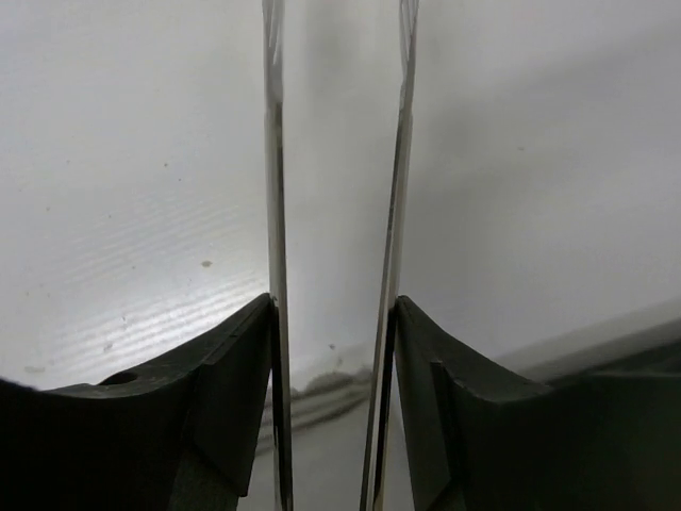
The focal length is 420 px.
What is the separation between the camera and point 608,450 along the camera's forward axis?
0.105 ft

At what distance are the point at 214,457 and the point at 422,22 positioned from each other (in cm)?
24.0

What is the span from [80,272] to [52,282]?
0.02 meters

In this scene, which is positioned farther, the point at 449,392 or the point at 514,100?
the point at 514,100

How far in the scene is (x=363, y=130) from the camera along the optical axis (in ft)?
0.77

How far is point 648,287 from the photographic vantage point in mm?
244

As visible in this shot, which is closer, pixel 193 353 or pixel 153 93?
pixel 193 353

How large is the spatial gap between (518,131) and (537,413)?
228 mm

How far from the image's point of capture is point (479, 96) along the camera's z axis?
23.8 centimetres

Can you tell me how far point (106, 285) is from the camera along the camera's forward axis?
0.23 m

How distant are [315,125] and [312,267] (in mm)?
80

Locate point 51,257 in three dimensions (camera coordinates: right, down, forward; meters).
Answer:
(-0.166, 0.003, 0.229)

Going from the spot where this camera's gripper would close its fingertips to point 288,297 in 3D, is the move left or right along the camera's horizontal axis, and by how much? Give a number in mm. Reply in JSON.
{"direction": "left", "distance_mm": 29}

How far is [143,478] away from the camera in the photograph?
0.203 ft

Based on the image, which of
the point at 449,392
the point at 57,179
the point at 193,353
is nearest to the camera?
the point at 449,392

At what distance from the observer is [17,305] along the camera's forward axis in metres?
0.23

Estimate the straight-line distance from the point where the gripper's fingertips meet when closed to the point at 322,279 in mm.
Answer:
87

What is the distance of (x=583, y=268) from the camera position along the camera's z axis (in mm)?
242

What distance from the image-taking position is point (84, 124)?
229mm

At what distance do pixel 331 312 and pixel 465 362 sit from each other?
155mm

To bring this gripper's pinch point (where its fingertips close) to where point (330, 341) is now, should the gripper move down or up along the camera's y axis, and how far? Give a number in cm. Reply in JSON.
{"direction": "down", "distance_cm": 3.1}

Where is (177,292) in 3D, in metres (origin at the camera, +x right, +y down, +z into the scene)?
(-0.097, 0.022, 0.233)

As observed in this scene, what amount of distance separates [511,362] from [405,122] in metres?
0.15

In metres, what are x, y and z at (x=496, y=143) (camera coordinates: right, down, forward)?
(0.084, -0.063, 0.239)

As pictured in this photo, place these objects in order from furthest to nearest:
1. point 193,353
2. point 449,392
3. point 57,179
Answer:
point 57,179
point 193,353
point 449,392

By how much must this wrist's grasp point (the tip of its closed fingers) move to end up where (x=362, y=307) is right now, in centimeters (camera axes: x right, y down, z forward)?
(1.3, 1.2, 8.8)
